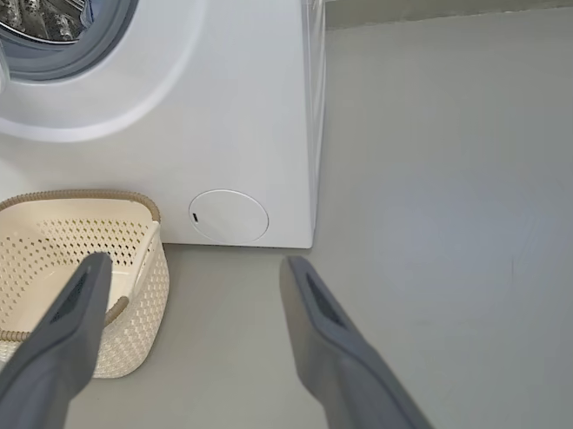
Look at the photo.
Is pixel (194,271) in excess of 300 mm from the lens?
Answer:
yes
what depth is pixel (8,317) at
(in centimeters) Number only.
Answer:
53.7
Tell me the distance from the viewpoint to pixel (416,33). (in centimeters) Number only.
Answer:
105.1
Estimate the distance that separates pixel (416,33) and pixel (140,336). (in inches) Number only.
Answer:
36.6
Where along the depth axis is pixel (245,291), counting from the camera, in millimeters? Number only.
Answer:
556
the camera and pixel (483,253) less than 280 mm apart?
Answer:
no
